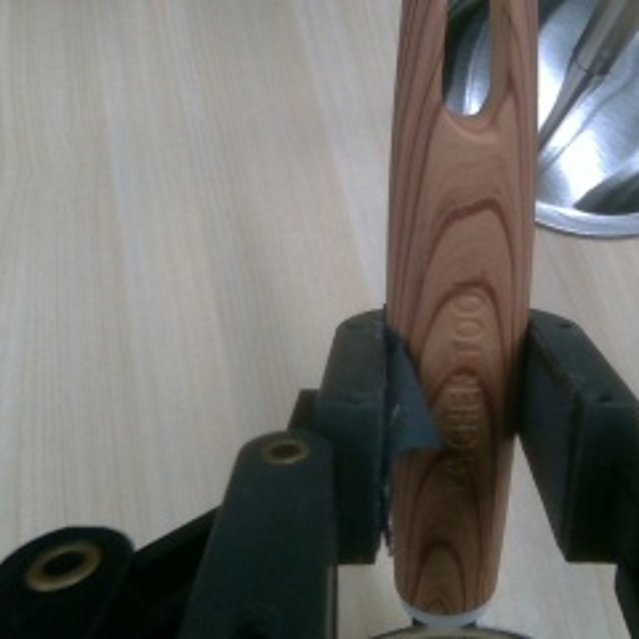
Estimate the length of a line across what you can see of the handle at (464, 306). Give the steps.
Real span: about 2.2 cm
Edge pixels: (388, 304), (529, 308)
Span in pixels = sqrt((529 - 388)^2 + (308 - 304)^2) = 141 px
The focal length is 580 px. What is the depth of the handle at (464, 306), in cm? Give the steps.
Depth = focal length * real span / span in pixels = 580 * 2.2 / 141 = 9.0 cm
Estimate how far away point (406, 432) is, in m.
0.082
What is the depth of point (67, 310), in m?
0.192
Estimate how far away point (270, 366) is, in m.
0.195
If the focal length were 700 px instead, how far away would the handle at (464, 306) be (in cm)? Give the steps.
Depth = focal length * real span / span in pixels = 700 * 2.2 / 141 = 10.9 cm
